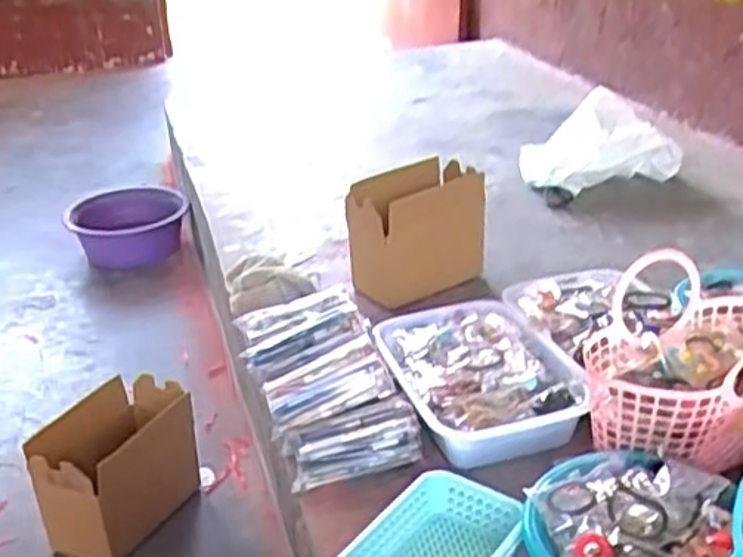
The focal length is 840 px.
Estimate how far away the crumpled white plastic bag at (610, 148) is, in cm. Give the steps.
Edges: (519, 151), (683, 151)
Actual size: about 33.7 cm
Apparent size = 683 - 519 = 164 px
Depth = focal length * actual size / apparent size = 840 * 33.7 / 164 = 172.6 cm
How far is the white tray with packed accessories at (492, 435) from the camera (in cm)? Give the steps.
Edges: (415, 410), (580, 369)
Actual size: about 22.0 cm
Apparent size = sqrt((580 - 415)^2 + (410 - 369)^2) = 170 px
Depth = focal length * actual size / apparent size = 840 * 22.0 / 170 = 108.7 cm
